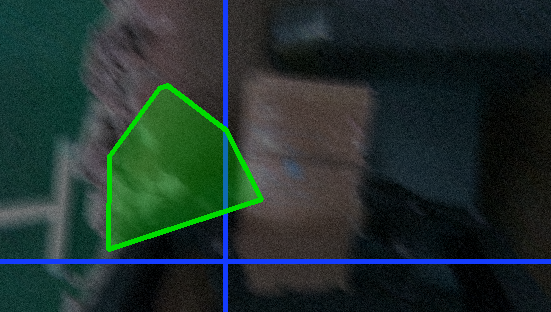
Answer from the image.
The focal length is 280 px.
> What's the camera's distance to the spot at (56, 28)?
34.1 centimeters
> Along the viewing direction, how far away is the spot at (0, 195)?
37.8 centimeters
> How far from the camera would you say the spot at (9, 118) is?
36.4 centimeters
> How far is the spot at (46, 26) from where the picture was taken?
34.3 centimeters
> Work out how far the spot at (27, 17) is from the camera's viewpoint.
34.6 centimeters
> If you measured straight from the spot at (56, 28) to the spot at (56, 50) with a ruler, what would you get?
2.5 centimeters
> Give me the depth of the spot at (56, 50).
34.4 centimeters
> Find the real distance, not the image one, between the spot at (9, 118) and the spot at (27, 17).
12.9 centimeters
